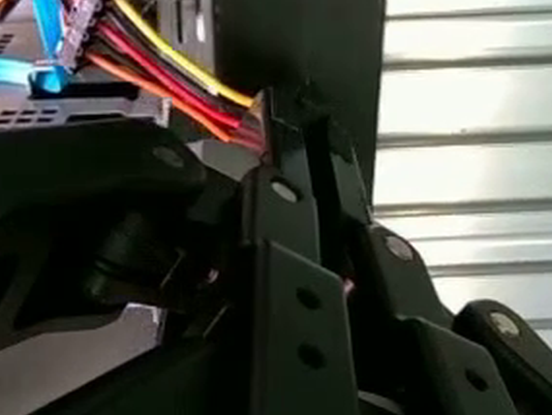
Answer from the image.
What distance separates the surface at (117, 123) from the camera (cm)? The surface at (117, 123) sits about 11.5 cm away.
Let me know the depth of the surface at (18, 280). Report lengths in cm. I'd say 9.7 cm.
What's the z-distance of the surface at (463, 348) from the camera (cm)? The surface at (463, 348) sits about 10.3 cm away.
